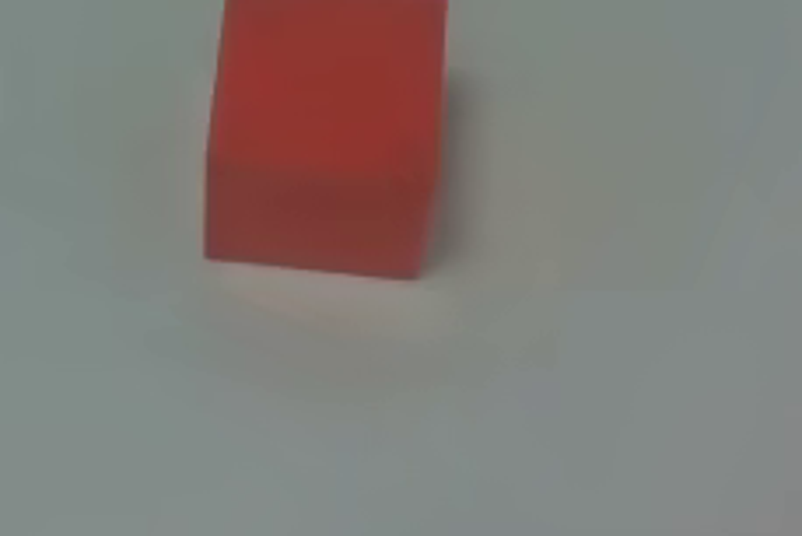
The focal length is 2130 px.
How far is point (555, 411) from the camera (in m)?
0.38
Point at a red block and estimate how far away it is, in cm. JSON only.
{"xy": [334, 61], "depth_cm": 37.7}
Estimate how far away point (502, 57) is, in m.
0.42
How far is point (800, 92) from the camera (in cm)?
41.8
